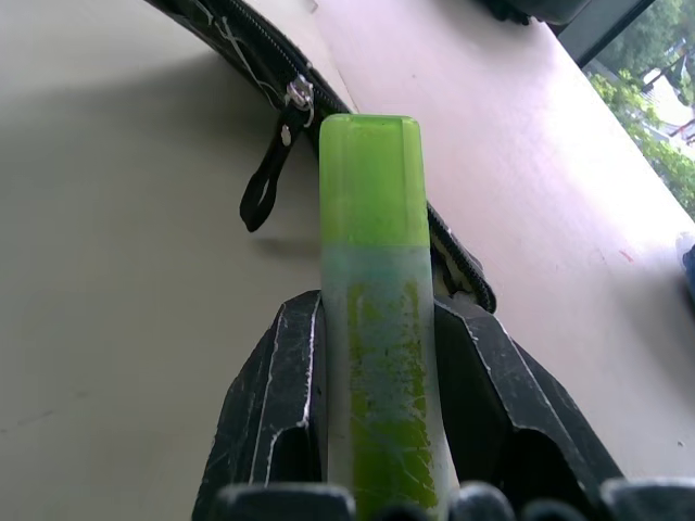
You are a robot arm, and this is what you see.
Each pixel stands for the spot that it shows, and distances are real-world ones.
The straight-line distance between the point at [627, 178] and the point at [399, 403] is 47 cm.
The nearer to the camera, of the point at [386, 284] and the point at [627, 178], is the point at [386, 284].
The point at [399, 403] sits 8 cm from the camera.
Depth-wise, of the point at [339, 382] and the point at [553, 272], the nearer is the point at [339, 382].
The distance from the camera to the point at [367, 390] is 8 cm.
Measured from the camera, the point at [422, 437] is 8 cm away.
